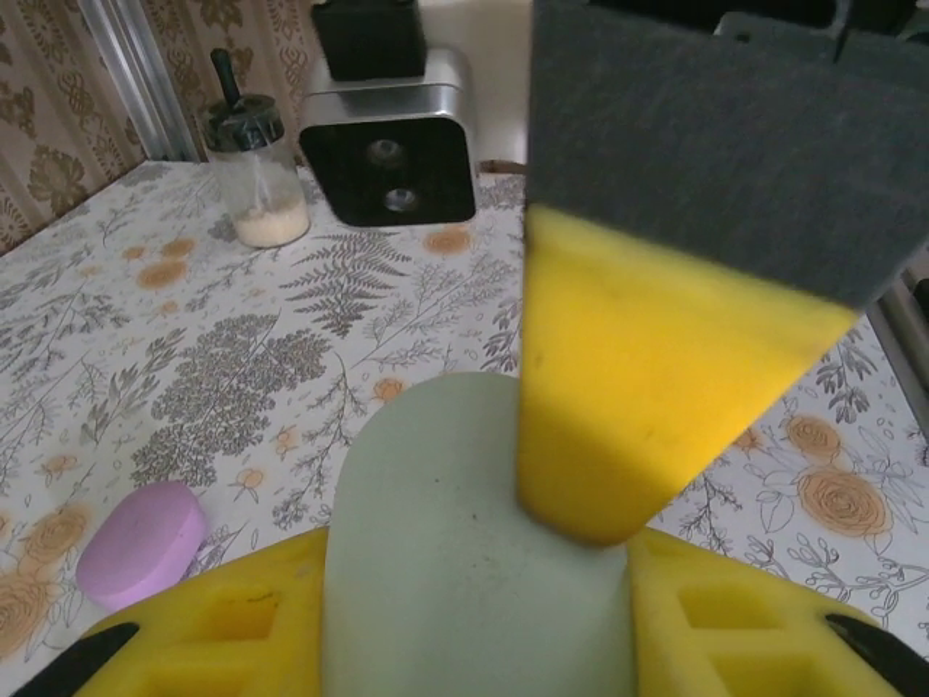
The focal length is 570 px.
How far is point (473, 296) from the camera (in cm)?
41.7
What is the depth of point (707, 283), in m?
0.050
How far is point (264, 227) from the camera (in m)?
0.475
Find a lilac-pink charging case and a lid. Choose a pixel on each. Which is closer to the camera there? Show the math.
Lilac-pink charging case: at (142, 548), depth ≈ 24.9 cm
Lid: at (247, 127), depth ≈ 42.3 cm
Depths: 24.9 < 42.3
Closer: lilac-pink charging case
